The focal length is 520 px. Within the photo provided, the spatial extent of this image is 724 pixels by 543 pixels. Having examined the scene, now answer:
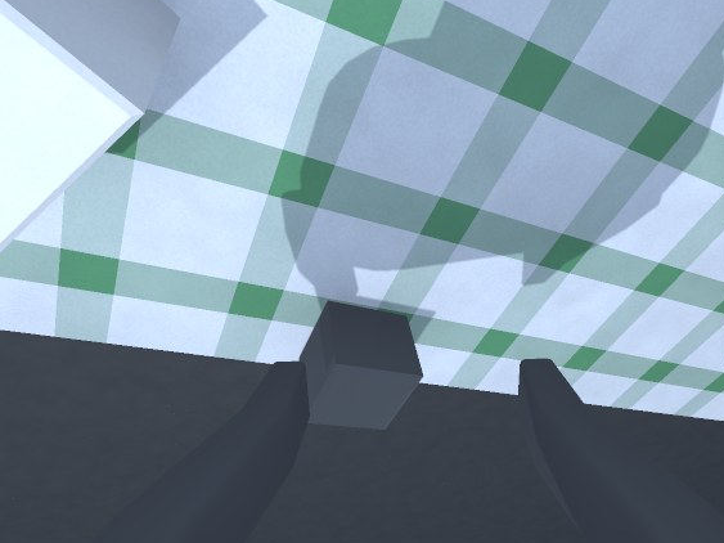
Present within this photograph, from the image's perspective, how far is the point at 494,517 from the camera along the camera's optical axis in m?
2.272

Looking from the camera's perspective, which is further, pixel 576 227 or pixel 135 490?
pixel 135 490

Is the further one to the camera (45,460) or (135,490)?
(135,490)

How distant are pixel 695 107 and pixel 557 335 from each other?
96mm

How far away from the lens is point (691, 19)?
0.414ft

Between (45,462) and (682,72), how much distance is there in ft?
5.801

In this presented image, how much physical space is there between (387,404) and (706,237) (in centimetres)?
12.9

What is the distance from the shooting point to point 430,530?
2.251 meters

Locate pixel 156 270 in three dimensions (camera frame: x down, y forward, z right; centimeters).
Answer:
(0.0, 15.6, -5.9)

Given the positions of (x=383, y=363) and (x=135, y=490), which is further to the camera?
(x=135, y=490)

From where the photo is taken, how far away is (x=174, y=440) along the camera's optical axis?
1.525 metres

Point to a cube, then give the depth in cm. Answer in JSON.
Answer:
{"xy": [32, 77], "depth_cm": 7.2}

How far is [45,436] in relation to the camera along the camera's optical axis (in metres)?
1.428

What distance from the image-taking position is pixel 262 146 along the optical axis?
0.441 ft

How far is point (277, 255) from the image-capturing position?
15.8 centimetres

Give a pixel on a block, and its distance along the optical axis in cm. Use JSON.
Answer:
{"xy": [359, 366], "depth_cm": 15.4}

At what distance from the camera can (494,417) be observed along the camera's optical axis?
1.708 metres

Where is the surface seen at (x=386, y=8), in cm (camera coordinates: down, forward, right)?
(-5.8, 11.6, 0.6)

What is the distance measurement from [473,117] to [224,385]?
4.463 ft
